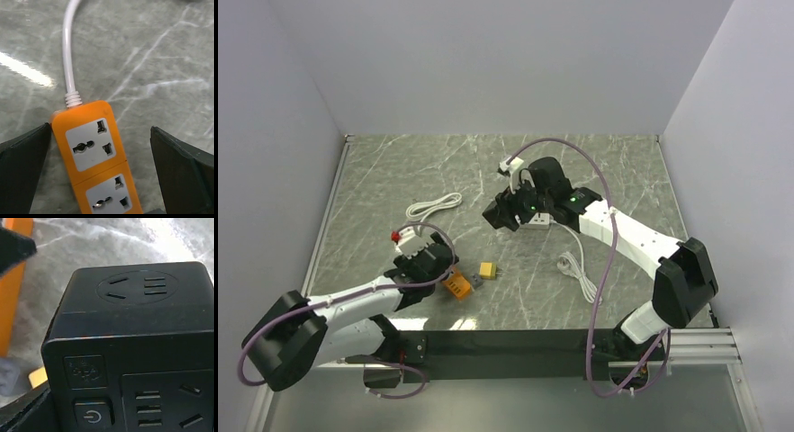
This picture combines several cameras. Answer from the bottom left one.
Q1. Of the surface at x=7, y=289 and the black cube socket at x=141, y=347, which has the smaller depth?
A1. Going with the black cube socket at x=141, y=347.

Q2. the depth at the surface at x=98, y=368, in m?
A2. Roughly 0.114 metres from the viewpoint.

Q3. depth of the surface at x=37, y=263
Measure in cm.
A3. Its depth is about 35.3 centimetres.

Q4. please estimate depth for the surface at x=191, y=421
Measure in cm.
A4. The surface at x=191, y=421 sits about 12.0 centimetres away.

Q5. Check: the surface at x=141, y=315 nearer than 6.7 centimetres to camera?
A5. nope

